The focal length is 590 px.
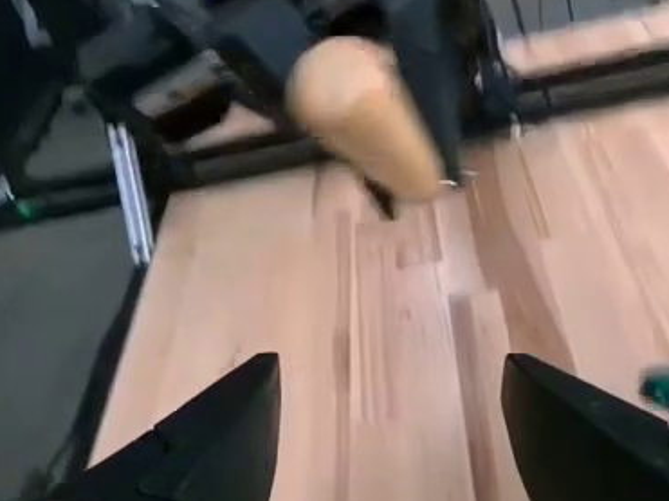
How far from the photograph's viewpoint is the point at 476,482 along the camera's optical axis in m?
0.397

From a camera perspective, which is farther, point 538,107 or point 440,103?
point 538,107

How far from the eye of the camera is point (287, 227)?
25.04 inches

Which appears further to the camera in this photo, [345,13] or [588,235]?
[588,235]

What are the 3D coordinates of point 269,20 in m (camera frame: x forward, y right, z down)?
(0.182, -0.020, -0.070)

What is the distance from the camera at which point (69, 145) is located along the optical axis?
2.929m

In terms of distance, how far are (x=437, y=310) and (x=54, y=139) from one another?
3.003 metres

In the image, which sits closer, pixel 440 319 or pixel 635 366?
pixel 635 366

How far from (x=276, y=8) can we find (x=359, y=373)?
35.3 cm

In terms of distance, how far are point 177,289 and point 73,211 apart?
9.92 inches

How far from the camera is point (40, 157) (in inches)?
115.52

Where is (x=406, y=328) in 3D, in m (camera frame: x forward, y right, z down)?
(0.502, 0.063, 0.068)

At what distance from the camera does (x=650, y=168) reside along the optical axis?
0.555m

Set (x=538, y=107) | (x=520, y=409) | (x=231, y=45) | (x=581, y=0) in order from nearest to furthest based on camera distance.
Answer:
(x=520, y=409), (x=231, y=45), (x=538, y=107), (x=581, y=0)

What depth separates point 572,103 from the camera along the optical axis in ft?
2.083

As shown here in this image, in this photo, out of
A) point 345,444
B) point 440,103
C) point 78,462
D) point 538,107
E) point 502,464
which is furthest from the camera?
point 538,107

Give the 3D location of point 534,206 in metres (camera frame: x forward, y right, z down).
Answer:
(0.560, 0.193, -0.042)

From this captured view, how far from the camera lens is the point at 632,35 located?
70.5 cm

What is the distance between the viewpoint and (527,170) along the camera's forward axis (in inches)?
23.54

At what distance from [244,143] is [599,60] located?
43.2 cm

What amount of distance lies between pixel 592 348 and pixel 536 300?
6.3 centimetres

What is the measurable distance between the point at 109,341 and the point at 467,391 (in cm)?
36.0

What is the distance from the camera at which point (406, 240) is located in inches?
22.67
